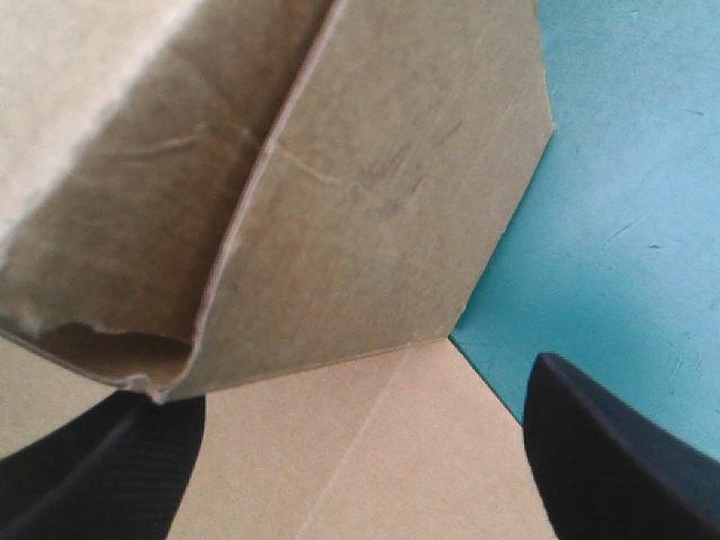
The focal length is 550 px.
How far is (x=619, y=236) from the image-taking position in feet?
0.762

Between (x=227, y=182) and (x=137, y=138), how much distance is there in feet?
0.052

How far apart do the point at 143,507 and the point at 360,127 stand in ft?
0.245

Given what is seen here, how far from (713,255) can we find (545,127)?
3.25 inches

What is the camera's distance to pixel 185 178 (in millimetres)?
76

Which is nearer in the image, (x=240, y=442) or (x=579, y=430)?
(x=579, y=430)

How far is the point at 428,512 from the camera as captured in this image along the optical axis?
25.4 centimetres

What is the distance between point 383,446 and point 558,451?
17.0 centimetres

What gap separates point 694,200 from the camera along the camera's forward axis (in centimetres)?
22.3

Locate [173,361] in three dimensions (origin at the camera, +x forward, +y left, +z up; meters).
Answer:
(0.090, 0.030, -0.019)

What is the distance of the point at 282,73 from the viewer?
0.262 ft

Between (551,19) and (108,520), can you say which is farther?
(551,19)

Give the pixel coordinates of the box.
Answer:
(456, 191)

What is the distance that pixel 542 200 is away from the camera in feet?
0.800

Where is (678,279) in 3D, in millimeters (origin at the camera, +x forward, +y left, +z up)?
(224, -128, -14)

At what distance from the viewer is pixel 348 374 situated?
0.886ft

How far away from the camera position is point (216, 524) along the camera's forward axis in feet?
0.959
